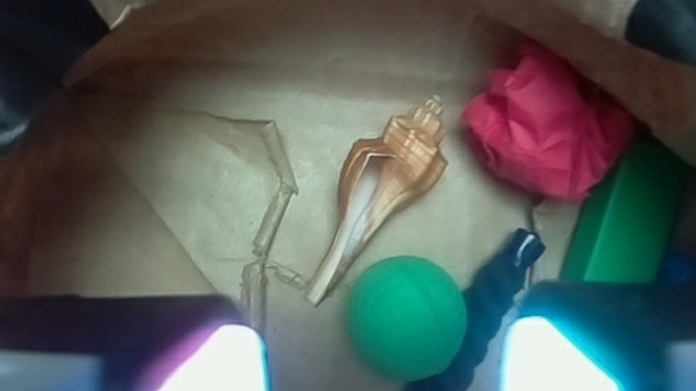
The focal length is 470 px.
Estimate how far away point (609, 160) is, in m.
0.153
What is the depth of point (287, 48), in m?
0.184
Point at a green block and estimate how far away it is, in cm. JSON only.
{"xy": [631, 215], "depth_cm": 16.8}
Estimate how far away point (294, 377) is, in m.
0.170
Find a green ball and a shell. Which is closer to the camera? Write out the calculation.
Green ball: pixel (408, 318), depth: about 14.0 cm
Shell: pixel (384, 185), depth: about 16.8 cm
Depths: 14.0 < 16.8
Answer: green ball
